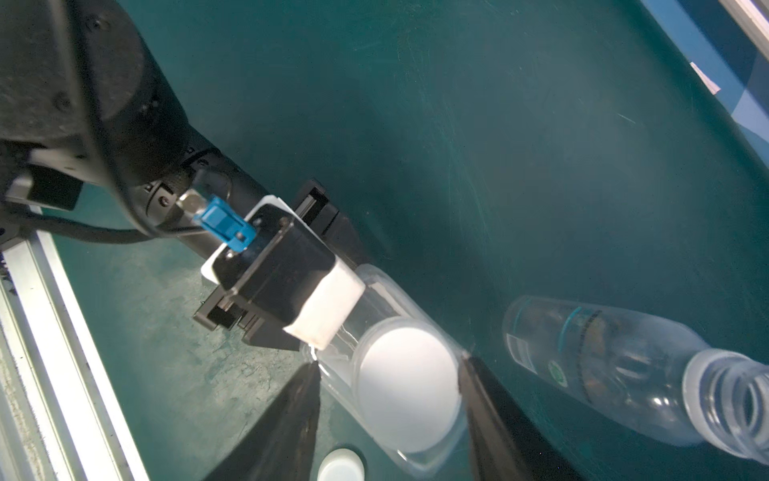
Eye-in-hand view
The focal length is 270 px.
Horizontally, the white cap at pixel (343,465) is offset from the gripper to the left.
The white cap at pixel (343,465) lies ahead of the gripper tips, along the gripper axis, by 0.057 m.
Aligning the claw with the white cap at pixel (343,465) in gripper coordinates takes 0.037 m left and 0.184 m down.
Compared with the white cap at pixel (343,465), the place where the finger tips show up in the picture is higher.
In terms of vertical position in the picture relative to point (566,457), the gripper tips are further up.
